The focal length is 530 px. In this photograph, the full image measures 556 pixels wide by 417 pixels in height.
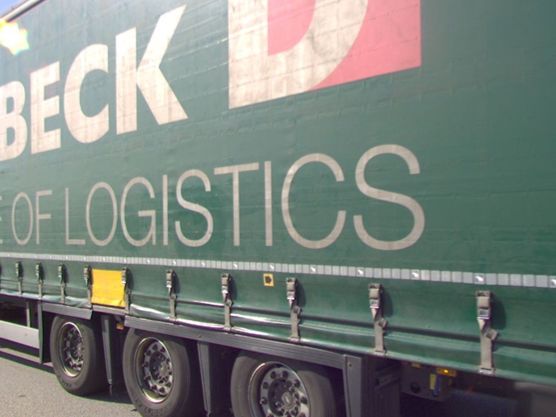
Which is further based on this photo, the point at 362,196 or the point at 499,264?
the point at 362,196

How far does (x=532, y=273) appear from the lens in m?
2.30

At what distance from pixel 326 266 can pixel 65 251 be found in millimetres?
2844

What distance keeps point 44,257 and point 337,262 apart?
3533 millimetres

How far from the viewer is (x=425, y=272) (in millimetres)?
2604

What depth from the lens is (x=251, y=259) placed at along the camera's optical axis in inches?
130

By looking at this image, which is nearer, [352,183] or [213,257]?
[352,183]

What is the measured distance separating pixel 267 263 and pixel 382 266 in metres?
0.77

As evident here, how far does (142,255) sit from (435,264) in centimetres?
248

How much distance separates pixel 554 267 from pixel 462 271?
1.24 feet

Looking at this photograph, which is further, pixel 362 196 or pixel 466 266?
pixel 362 196

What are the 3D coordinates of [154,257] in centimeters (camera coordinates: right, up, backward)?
(-95, -37, -401)

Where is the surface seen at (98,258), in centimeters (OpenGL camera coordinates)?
(-157, -43, -451)

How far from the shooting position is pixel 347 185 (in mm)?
2992

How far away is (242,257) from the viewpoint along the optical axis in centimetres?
338

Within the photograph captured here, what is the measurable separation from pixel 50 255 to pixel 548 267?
445 centimetres

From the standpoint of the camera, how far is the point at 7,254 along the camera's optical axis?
18.9 ft

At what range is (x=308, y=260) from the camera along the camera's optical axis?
304 centimetres

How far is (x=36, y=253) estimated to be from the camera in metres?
5.35

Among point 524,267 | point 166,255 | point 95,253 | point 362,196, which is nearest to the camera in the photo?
point 524,267

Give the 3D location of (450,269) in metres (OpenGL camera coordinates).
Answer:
(0.82, -0.28, -2.52)

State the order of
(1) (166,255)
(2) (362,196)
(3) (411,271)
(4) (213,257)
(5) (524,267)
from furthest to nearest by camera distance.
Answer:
(1) (166,255) > (4) (213,257) > (2) (362,196) > (3) (411,271) > (5) (524,267)

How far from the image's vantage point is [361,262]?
2851mm
